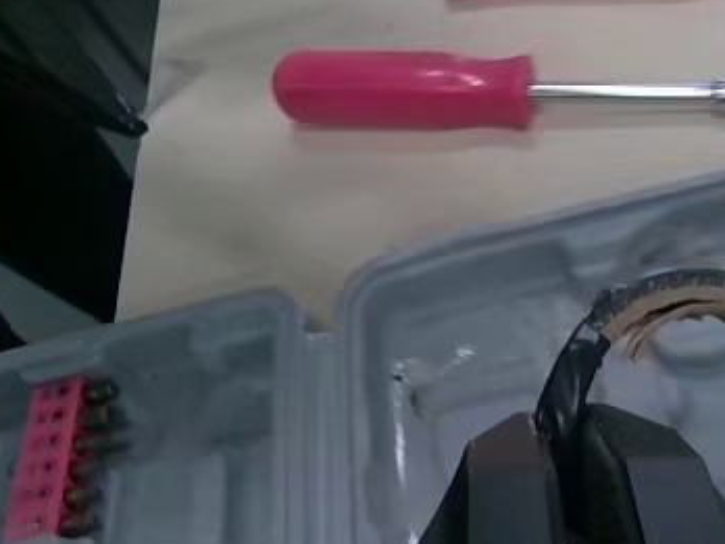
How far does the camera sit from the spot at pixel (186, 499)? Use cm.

I'd estimate 23.7 cm.

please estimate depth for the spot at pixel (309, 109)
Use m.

Around 0.291 m.

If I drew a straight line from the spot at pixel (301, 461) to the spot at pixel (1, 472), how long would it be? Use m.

Just about 0.110 m.

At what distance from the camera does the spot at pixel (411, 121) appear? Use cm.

About 28.6 cm.

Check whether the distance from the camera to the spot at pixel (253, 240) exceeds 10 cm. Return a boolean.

True

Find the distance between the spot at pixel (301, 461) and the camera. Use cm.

The spot at pixel (301, 461) sits about 21.0 cm away.

